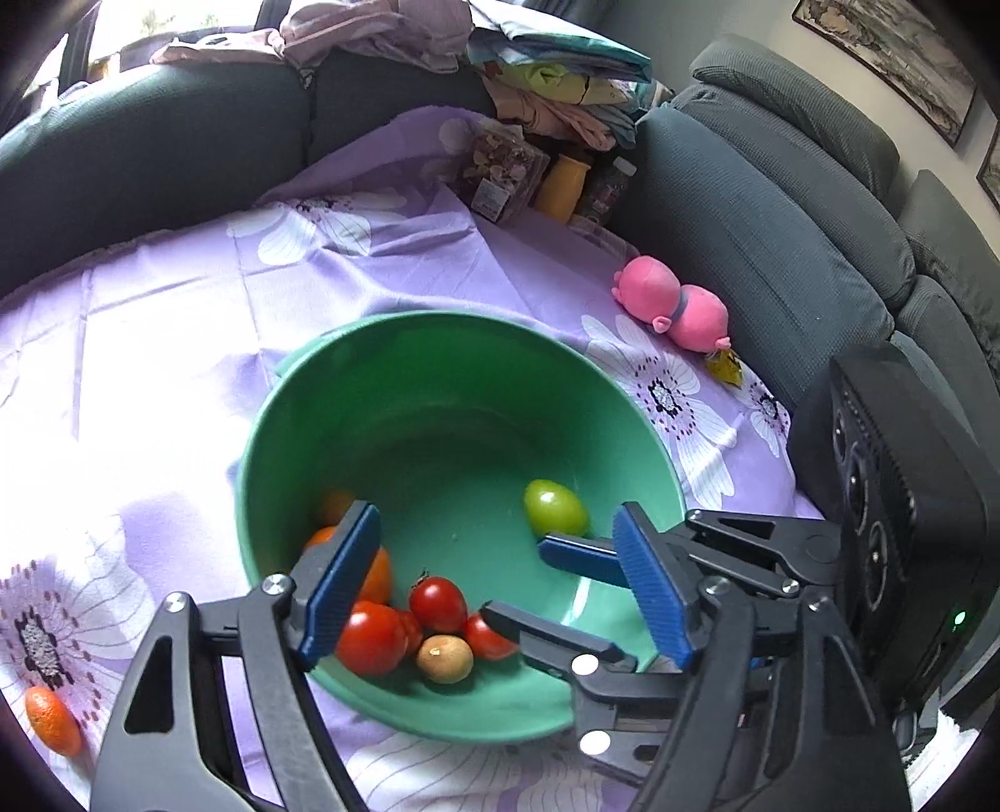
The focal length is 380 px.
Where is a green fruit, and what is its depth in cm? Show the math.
Pixel: (555, 508)
Edges: (524, 508), (585, 507)
Span in pixels = sqrt((585 - 524)^2 + (508 - 507)^2) = 61 px
Actual span ≈ 3.5 cm
Distance from the camera = focal length * actual span / span in pixels = 380 * 3.5 / 61 = 21.8 cm
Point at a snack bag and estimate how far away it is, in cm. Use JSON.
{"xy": [500, 169], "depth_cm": 43.1}
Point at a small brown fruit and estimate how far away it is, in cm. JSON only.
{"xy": [445, 658], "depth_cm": 14.8}
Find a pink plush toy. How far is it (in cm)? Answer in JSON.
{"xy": [675, 306], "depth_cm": 45.4}
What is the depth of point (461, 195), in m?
0.477
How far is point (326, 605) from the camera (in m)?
0.075
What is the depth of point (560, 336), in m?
0.323
